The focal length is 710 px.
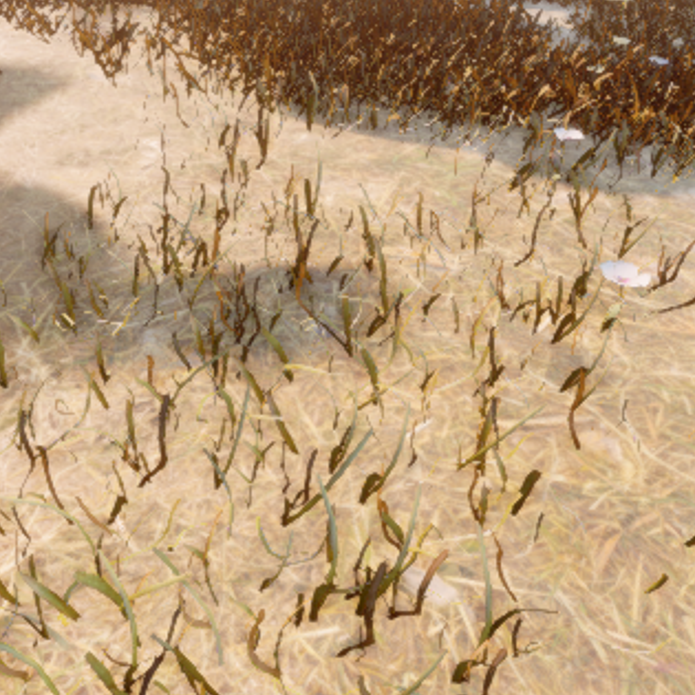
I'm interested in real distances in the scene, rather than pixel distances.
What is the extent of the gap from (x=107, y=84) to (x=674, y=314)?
4.51 metres

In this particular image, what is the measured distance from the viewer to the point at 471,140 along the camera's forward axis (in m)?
5.35

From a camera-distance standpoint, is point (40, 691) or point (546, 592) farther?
point (546, 592)

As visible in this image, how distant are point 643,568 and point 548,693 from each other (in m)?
0.63

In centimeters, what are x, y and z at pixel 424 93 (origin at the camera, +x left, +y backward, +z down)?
(-61, -582, -212)

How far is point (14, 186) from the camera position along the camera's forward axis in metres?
4.30

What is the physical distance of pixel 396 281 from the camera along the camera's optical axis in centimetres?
395

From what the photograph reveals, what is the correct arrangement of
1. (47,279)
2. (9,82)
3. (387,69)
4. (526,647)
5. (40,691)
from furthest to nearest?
(387,69)
(9,82)
(47,279)
(526,647)
(40,691)

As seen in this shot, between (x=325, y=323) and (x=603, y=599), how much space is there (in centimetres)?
170

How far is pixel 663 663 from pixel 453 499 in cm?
79

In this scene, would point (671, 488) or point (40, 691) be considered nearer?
point (40, 691)

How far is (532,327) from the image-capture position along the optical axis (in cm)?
375

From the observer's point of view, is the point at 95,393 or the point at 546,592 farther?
the point at 95,393

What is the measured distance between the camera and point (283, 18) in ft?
24.4

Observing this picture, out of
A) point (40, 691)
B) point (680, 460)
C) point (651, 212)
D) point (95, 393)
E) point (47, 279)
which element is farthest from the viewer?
point (651, 212)

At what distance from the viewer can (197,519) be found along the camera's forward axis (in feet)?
8.82

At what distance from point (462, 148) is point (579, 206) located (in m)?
1.16

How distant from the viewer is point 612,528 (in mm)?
2832

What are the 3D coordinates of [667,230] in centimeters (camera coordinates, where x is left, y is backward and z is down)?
(-192, -466, -75)

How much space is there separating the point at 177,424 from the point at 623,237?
3.01 metres

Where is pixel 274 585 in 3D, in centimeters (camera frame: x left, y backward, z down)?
(27, -250, 80)

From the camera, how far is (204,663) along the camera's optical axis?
2253 millimetres

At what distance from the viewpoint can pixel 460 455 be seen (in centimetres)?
289
